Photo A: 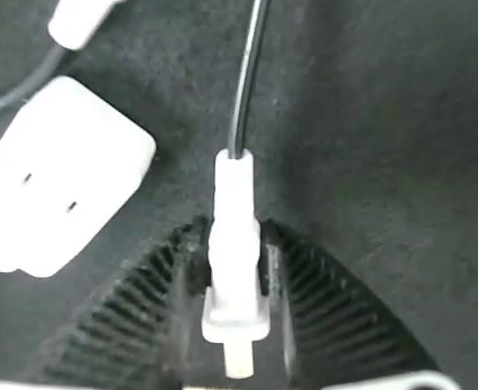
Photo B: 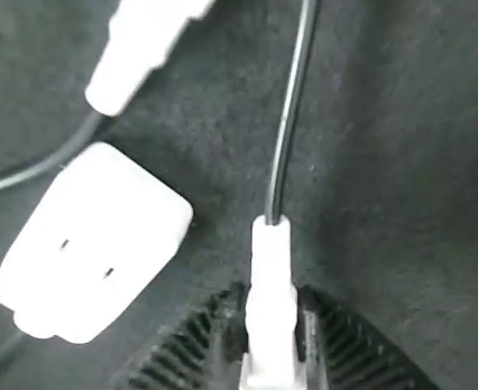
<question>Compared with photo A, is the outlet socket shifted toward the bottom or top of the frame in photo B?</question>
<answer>Bottom.</answer>
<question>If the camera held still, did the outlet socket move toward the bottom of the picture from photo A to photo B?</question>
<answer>Yes.</answer>
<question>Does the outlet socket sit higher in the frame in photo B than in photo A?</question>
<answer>No.</answer>
